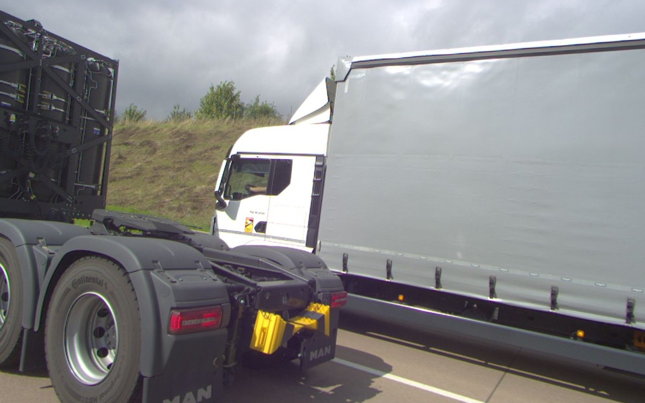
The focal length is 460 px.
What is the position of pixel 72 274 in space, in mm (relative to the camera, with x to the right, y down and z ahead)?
(-1700, 480, 3015)

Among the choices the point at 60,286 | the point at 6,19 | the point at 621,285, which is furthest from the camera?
the point at 621,285

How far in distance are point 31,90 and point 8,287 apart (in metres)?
2.18

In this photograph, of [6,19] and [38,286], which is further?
[6,19]

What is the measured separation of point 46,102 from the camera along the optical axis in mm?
4873

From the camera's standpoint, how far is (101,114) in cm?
548

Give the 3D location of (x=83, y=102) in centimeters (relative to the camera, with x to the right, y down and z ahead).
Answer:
(-278, -111, 523)

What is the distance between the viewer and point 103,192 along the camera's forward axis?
17.9 ft

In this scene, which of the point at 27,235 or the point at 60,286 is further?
the point at 27,235

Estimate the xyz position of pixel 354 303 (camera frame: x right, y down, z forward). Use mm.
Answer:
(265, 808, 3736)

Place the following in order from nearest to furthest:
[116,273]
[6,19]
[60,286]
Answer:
[116,273]
[60,286]
[6,19]

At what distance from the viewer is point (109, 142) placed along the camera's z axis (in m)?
5.55

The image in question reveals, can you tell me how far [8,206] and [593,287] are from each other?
20.3ft

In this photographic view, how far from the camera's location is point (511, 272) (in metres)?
5.33

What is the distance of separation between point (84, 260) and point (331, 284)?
189 centimetres

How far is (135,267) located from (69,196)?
2587 millimetres

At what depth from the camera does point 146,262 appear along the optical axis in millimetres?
3103

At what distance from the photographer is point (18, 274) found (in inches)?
144

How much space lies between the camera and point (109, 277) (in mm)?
2834

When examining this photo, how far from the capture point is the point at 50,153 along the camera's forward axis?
15.9 feet

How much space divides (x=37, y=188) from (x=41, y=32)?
5.27 feet

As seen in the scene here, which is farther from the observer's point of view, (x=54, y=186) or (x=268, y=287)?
(x=54, y=186)

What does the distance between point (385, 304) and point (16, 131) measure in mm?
4132
